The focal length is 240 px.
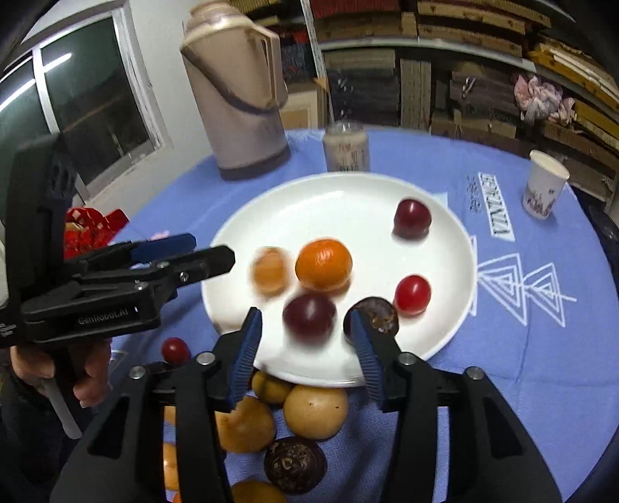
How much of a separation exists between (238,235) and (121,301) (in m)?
0.189

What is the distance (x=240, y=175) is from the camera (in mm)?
426

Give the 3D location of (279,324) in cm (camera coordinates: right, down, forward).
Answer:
(-2.2, 5.8, 19.3)

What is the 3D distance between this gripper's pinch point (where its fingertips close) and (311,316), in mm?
29

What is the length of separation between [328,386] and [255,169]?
394mm

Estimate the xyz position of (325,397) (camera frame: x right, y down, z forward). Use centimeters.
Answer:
(1.2, 8.8, 12.8)

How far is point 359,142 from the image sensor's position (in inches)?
11.17

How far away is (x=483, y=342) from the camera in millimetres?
147

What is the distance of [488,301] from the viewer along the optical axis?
0.170m

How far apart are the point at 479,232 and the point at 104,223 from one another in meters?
1.104

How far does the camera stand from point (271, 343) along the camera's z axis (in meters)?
0.178

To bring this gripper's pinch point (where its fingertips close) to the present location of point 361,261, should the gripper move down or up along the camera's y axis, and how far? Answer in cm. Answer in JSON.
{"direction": "up", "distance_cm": 3.0}

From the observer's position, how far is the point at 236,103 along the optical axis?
0.313 metres

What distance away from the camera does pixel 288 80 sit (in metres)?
1.166

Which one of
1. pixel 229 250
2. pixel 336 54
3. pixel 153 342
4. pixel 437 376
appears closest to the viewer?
pixel 437 376

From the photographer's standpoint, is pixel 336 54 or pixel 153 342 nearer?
pixel 153 342

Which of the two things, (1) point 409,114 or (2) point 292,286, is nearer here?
(2) point 292,286

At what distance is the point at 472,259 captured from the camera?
169 mm

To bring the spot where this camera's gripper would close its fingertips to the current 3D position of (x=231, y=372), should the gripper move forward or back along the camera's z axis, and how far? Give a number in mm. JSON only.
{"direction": "back", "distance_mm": 56}

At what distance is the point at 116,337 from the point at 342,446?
280 mm

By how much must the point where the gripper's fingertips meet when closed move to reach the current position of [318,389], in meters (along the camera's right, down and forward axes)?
(0.007, 0.048, 0.003)

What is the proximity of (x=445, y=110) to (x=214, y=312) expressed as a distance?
1513mm

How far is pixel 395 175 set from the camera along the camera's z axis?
340 millimetres

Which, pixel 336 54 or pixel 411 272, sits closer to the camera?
pixel 411 272

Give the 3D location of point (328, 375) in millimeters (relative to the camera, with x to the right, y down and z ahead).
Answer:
(14, 77, 138)

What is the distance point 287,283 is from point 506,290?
220mm

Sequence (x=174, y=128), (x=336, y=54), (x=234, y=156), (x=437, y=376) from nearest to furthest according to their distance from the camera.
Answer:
(x=437, y=376), (x=234, y=156), (x=336, y=54), (x=174, y=128)
